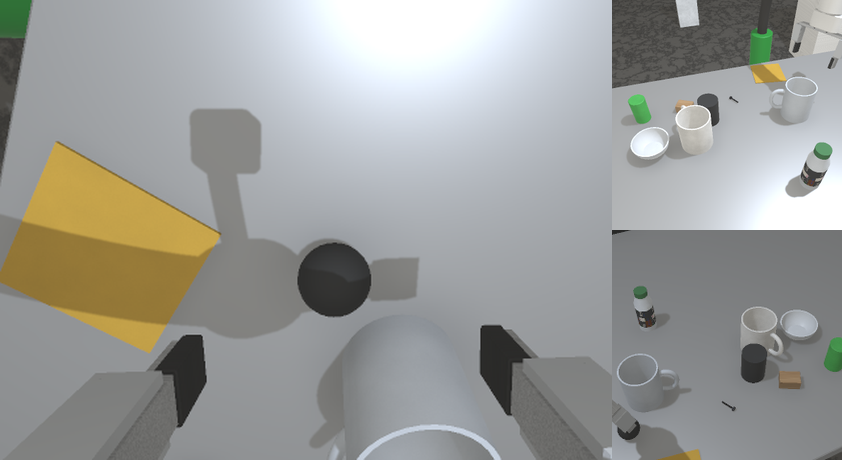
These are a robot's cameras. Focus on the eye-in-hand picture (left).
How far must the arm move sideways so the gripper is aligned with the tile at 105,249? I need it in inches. left: 5.5
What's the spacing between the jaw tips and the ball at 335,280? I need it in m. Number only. 0.074
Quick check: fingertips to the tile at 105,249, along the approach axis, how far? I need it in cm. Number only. 10.8
